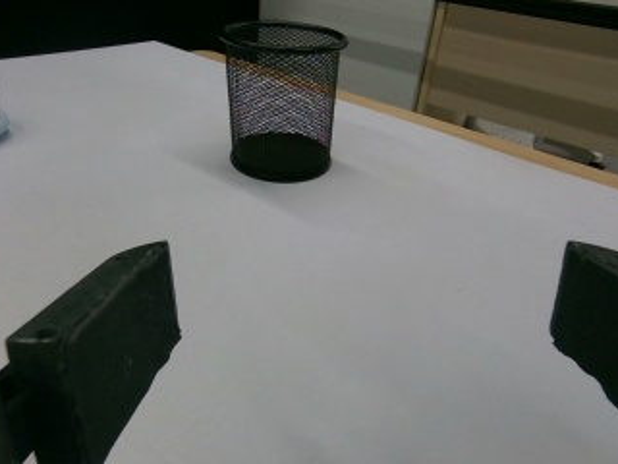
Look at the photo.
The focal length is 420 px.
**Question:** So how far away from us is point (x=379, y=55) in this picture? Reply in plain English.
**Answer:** The camera sees point (x=379, y=55) at a depth of 1.480 meters.

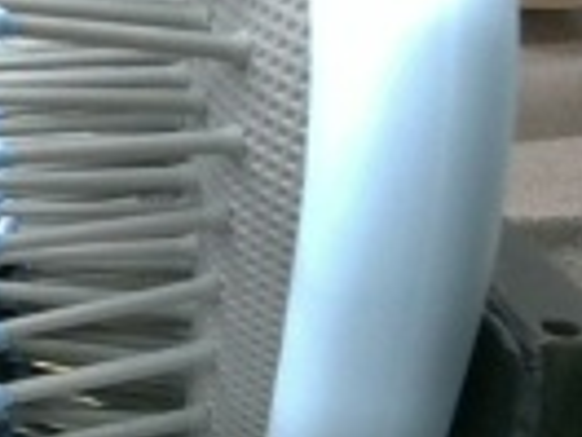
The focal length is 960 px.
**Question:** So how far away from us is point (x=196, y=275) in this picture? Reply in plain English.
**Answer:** The camera sees point (x=196, y=275) at a depth of 0.084 meters.

